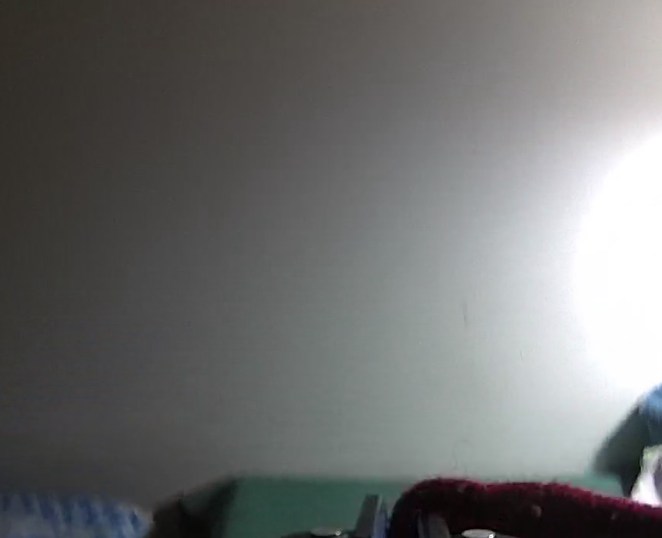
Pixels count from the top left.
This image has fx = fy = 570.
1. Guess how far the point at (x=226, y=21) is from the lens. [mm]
588 mm
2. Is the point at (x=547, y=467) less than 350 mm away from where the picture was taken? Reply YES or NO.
NO
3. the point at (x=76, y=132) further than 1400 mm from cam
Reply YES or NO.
NO
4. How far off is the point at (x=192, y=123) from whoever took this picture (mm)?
613 mm
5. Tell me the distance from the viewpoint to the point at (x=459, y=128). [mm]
619 mm
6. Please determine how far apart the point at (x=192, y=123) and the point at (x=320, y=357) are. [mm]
313 mm
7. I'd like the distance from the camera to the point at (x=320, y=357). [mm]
677 mm
